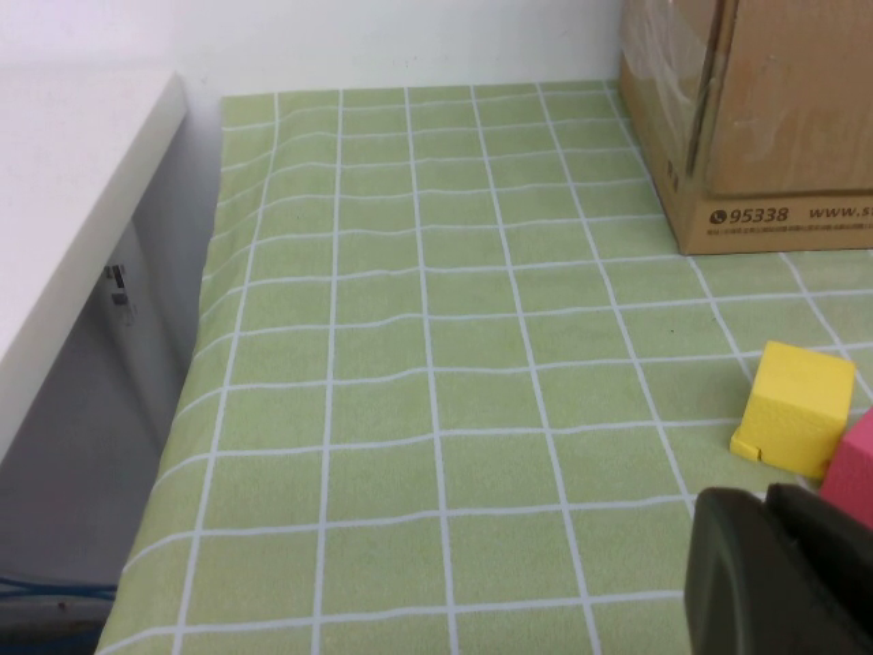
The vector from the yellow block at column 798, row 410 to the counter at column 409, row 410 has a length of 163 mm.
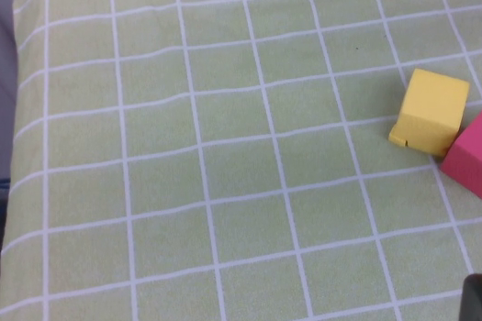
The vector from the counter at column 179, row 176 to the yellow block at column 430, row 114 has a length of 161 mm.
